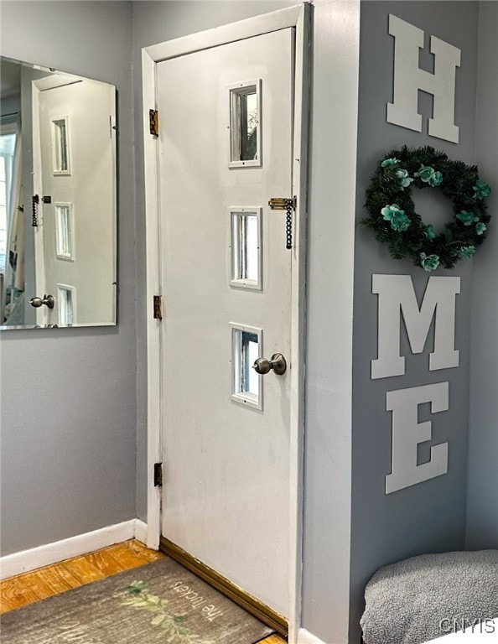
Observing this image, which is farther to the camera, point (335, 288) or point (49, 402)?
point (49, 402)

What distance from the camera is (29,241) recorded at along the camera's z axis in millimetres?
2303

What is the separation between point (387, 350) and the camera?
1.83m

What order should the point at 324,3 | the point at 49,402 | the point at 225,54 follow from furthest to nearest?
1. the point at 49,402
2. the point at 225,54
3. the point at 324,3

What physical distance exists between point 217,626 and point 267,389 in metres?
0.84

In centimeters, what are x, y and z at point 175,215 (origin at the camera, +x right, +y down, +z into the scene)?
(-29, -42, 236)

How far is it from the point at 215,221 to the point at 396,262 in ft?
2.25

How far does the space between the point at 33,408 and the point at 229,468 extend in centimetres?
83

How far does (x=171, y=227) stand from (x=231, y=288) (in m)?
0.43

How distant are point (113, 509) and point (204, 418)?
0.72m

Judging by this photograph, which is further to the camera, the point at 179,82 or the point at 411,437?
the point at 179,82

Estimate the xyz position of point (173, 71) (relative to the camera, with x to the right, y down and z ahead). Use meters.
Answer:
(-0.29, -0.96, 2.30)

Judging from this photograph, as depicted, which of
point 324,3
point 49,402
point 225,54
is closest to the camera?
point 324,3

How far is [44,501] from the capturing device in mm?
2436

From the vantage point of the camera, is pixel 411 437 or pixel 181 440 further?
pixel 181 440

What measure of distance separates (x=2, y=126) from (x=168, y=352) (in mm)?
1051

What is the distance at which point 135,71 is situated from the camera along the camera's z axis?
2.52 m

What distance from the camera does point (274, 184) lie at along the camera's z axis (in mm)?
1936

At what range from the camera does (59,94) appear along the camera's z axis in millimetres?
2328

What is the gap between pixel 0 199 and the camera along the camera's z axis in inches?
88.0

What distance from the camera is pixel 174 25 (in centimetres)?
229

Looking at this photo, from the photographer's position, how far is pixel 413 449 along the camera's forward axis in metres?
1.95

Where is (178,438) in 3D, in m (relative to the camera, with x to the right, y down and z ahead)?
(-0.29, 0.47, 2.44)
